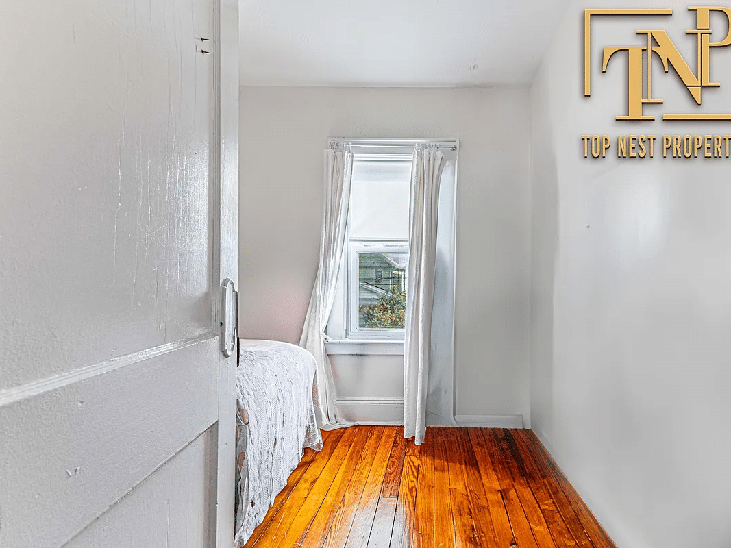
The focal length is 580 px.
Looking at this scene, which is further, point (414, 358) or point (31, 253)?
point (414, 358)

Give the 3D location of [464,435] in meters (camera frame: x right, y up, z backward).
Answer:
(0.65, -1.06, -3.83)

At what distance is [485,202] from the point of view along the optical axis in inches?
158

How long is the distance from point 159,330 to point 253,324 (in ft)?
11.0

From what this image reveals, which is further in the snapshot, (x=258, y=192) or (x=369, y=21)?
(x=258, y=192)

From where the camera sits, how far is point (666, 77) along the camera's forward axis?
1.89 meters

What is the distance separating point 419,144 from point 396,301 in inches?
44.6

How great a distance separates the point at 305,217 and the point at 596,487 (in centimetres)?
250

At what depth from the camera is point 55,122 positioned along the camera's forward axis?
57 centimetres

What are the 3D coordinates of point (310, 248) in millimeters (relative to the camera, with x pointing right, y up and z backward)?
(-387, 181, -4074)

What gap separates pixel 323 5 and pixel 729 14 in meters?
1.90

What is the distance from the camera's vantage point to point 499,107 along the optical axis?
4.01 m

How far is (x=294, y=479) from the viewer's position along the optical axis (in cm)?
295

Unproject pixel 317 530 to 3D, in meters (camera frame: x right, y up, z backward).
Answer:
(-0.19, -1.04, -2.34)

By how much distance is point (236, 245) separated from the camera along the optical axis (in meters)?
1.14

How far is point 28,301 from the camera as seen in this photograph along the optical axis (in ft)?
1.73

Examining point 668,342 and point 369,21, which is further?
point 369,21

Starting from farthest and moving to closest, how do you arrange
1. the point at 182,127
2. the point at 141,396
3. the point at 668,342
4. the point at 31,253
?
the point at 668,342 → the point at 182,127 → the point at 141,396 → the point at 31,253

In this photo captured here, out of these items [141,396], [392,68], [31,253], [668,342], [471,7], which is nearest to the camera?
[31,253]

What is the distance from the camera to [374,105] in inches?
160

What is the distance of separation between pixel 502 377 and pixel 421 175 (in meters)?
1.50

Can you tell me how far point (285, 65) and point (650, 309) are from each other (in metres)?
2.73

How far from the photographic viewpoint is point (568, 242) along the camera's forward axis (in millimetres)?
2957
